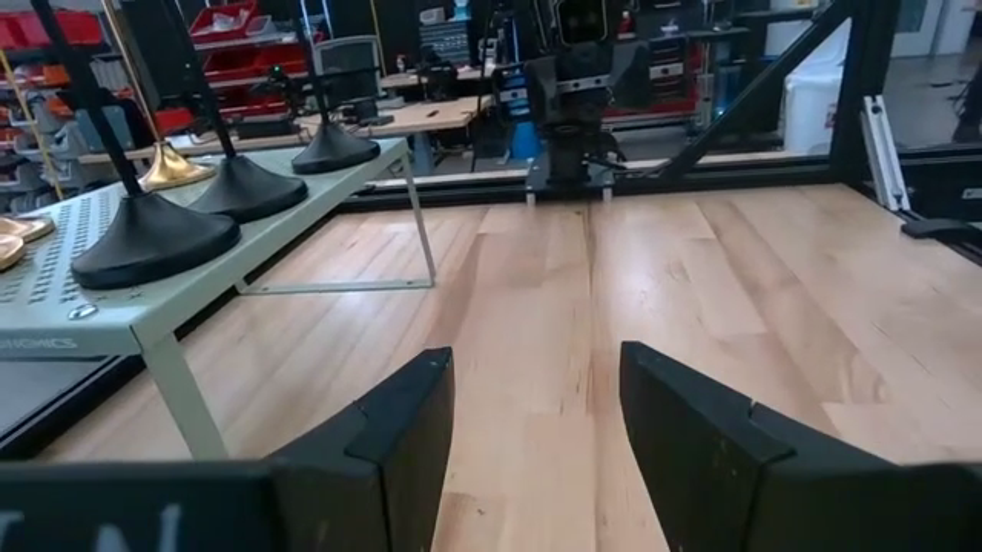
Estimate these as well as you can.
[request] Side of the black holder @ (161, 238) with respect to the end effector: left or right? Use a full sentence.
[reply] Aligning the TCP with the black holder @ (161, 238) requires a shift to the left.
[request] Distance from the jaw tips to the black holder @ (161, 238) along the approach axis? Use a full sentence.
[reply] The remaining forward travel before the fingers are even with the black holder @ (161, 238) is 10.7 centimetres.
